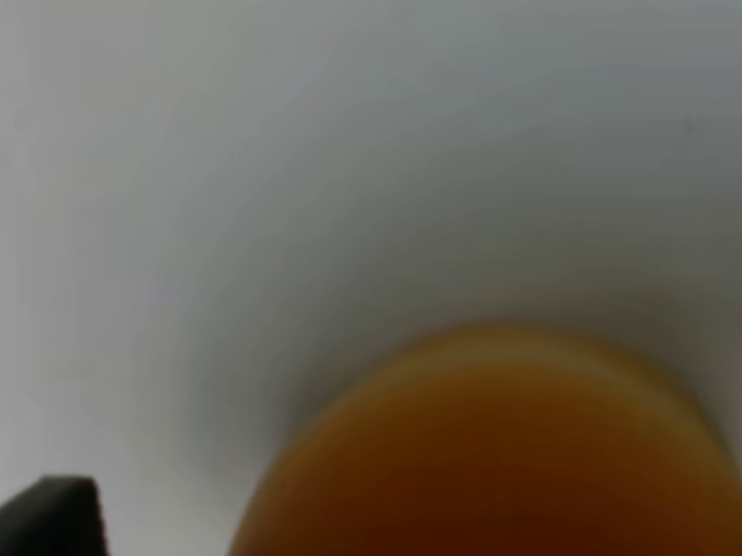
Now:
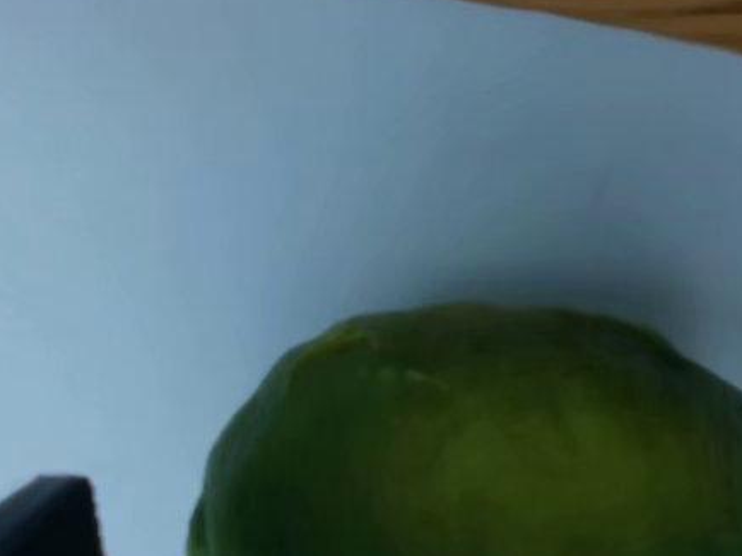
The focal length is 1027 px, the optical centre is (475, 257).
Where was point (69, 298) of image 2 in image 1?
out of view
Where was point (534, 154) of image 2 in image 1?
out of view
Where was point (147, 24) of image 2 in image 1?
out of view
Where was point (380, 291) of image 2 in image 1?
out of view
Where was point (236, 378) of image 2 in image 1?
out of view
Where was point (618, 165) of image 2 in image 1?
out of view
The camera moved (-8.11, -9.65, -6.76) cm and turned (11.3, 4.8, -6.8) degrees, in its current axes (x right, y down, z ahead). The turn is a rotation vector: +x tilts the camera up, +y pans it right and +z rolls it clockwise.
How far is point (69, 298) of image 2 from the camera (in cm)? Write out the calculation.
Match in image 1: out of view, so can't triangulate
Estimated depth ~ 18.9 cm
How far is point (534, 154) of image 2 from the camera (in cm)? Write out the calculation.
Match in image 1: out of view, so can't triangulate
Estimated depth ~ 18.7 cm
